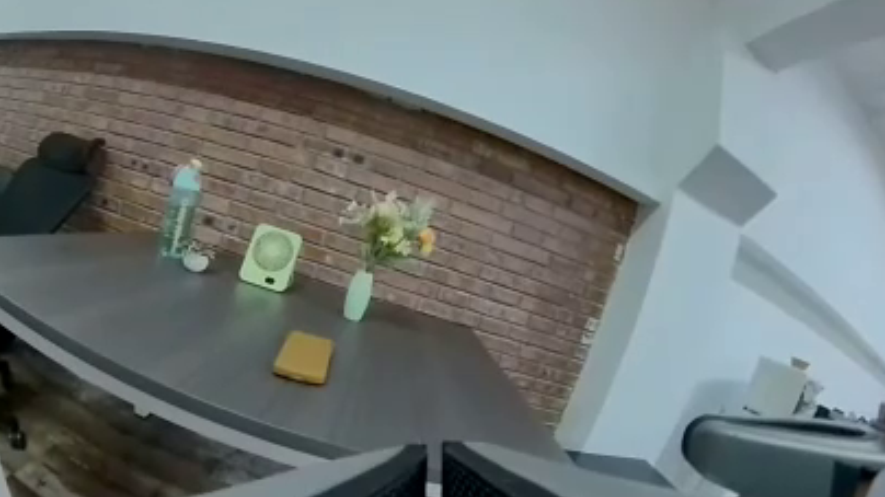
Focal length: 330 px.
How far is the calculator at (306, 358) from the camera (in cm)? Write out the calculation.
Actual size ≈ 8.3 cm
Edge pixels: (278, 352), (330, 363)
Size in pixels = √((330 - 278)² + (363 - 352)²) = 53 px
Distance = focal length × actual size / size in pixels = 330 × 8.3 / 53 = 51.7 cm
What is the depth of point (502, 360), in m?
1.229
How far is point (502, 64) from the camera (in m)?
0.953
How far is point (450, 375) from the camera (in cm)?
67.0
